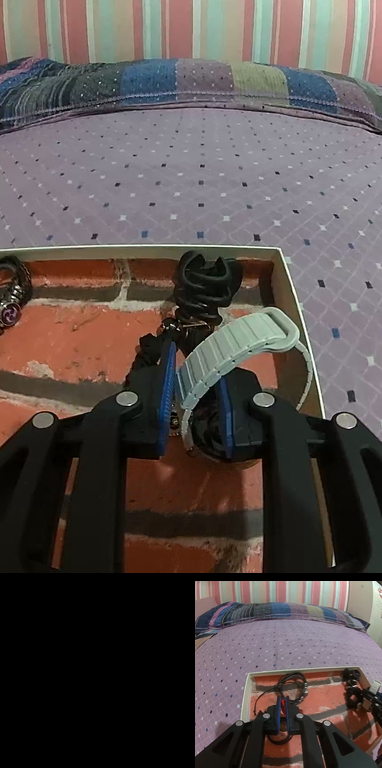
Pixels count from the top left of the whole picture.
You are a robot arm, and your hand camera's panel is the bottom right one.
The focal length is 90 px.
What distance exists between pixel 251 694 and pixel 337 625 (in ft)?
3.112

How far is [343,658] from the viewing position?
29.6 centimetres

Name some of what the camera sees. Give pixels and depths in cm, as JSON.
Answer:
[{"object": "white-rimmed tray", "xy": [245, 694], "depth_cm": 15.1}]

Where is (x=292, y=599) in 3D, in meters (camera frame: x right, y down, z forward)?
(0.094, -1.129, 0.982)

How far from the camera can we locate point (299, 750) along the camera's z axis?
4.45 inches

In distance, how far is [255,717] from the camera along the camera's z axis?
0.492 ft

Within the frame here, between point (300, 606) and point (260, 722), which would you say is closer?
point (260, 722)

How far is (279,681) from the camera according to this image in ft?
0.613

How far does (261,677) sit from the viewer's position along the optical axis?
0.196 m

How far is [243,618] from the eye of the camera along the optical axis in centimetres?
59.2

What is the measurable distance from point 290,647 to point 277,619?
1.566 feet

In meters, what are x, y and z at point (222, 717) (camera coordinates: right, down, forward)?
(-0.142, 0.096, 0.137)

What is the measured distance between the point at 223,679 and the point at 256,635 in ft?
0.964

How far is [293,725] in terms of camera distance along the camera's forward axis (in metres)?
0.063

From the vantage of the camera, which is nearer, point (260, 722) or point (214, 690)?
point (260, 722)

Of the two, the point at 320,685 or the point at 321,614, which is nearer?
the point at 320,685

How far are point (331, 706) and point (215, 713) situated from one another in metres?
0.270

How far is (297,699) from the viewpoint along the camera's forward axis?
17.4 cm
